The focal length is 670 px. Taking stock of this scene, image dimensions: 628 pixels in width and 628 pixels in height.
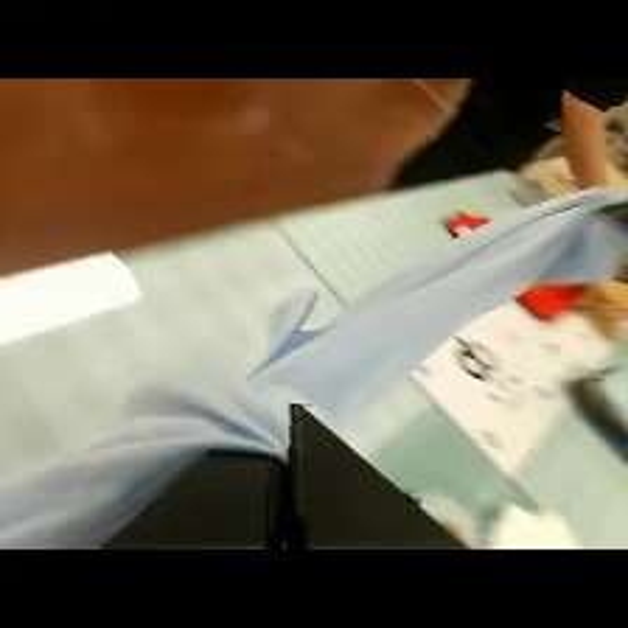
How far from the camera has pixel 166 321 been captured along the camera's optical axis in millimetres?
808

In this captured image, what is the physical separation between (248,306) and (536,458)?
1.663 feet

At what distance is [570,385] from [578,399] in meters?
0.03

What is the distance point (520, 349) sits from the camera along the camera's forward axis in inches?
48.82

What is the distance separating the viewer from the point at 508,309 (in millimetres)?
1324

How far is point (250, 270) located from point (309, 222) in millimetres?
214

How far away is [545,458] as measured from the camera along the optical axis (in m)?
1.04

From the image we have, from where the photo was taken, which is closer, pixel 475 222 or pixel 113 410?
pixel 113 410

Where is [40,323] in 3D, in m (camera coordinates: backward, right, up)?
(-0.710, -0.266, 0.001)

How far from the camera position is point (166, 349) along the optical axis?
30.74 inches

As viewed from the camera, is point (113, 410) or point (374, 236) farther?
point (374, 236)

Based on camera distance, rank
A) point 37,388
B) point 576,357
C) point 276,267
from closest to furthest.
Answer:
point 37,388
point 276,267
point 576,357

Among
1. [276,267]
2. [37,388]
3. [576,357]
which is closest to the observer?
[37,388]

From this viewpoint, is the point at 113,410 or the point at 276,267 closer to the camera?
the point at 113,410

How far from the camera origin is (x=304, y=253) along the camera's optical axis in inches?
41.86

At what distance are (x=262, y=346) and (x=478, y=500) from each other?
354 mm

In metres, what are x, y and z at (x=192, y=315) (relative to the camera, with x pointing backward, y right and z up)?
(-0.838, -0.125, 0.011)

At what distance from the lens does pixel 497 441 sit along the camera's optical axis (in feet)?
3.30

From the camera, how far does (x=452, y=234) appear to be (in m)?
1.41

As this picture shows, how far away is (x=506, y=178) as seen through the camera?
1.84 metres

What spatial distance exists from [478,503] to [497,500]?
0.04m

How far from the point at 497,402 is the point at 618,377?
1.099 ft

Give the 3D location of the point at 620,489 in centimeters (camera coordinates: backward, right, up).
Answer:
(-110.1, 53.7, -27.0)
